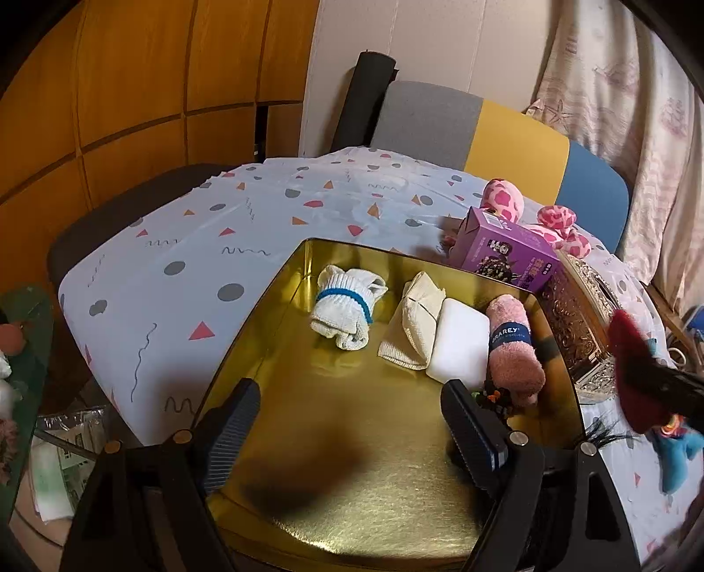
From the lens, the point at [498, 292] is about 27.9 centimetres away.
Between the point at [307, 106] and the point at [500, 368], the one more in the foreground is the point at [500, 368].
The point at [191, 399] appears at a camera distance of 18.4 centimetres.
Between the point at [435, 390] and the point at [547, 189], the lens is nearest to the point at [435, 390].
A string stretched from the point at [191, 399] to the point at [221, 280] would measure 15.3 centimetres.
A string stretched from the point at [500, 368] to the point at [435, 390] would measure 6.6 centimetres.
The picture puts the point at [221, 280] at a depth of 29.1 centimetres.
